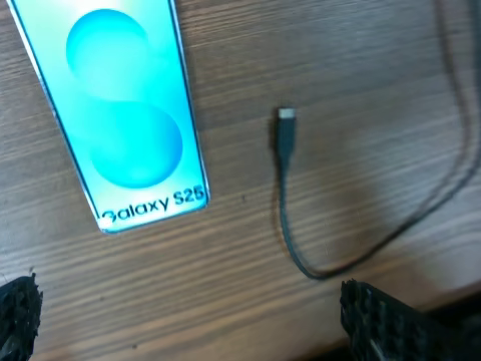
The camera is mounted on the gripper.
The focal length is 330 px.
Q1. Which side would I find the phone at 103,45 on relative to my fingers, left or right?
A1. Left.

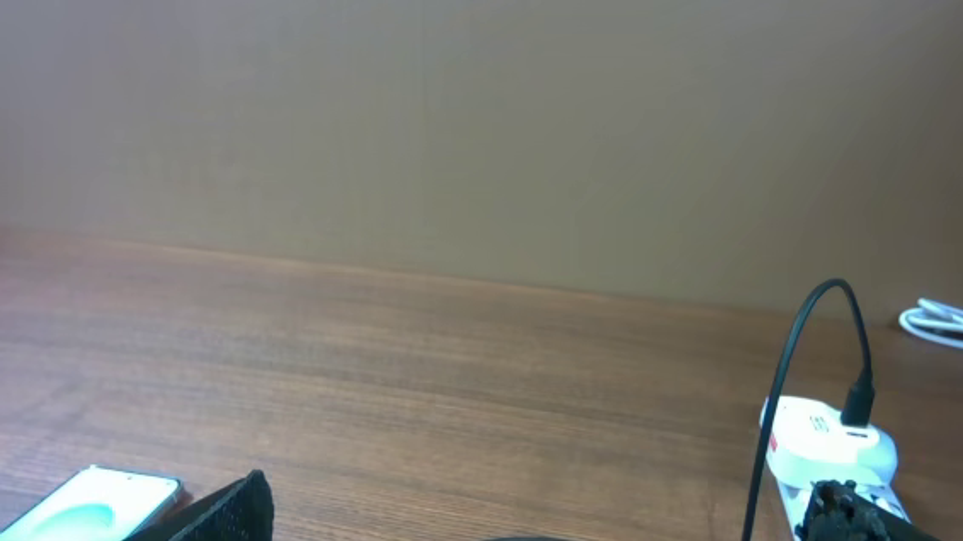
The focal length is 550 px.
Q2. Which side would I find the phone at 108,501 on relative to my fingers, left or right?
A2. Left.

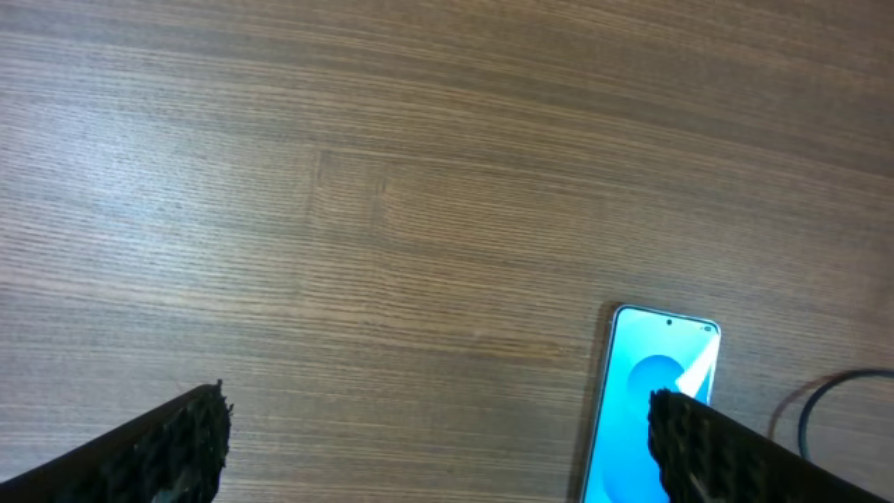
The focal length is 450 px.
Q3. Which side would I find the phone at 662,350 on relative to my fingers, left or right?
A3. Right.

